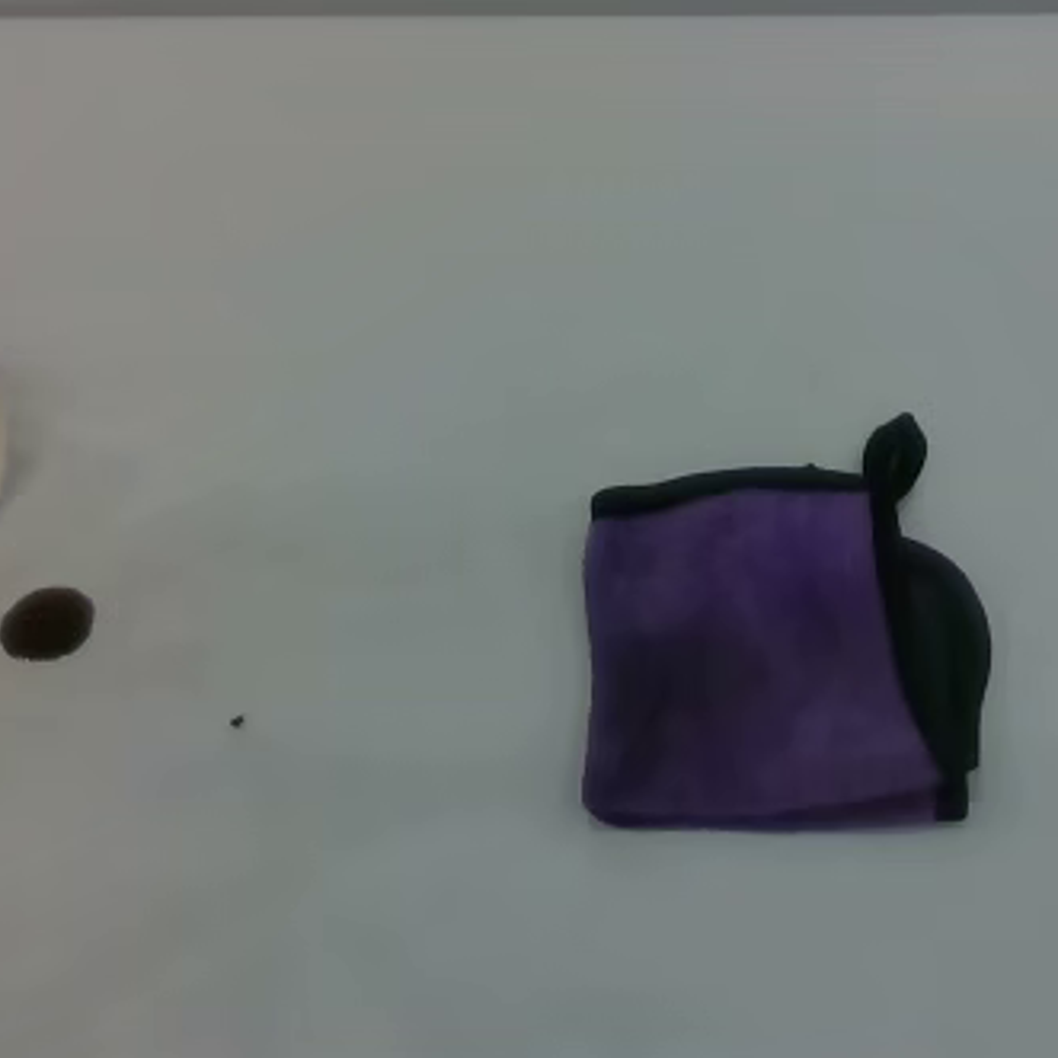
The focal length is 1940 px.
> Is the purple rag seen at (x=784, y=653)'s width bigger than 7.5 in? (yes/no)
No.
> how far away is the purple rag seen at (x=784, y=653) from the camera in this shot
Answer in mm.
578 mm.
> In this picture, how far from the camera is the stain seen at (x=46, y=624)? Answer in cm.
60.8 cm.
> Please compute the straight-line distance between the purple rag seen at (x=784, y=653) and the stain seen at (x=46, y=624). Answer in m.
0.231 m.
